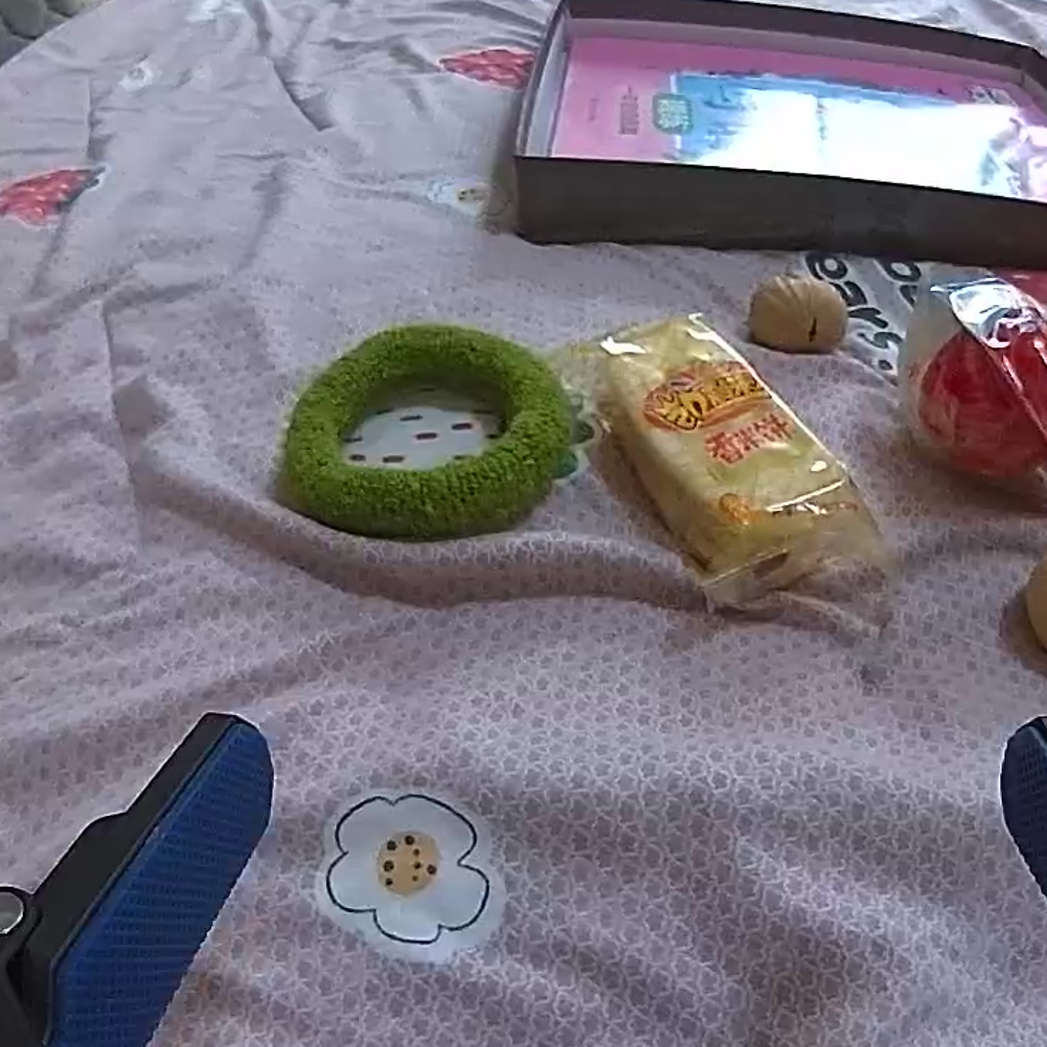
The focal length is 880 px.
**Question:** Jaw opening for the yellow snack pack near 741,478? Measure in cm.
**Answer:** 4.2 cm

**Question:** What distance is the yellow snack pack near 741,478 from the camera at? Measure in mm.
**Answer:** 209 mm

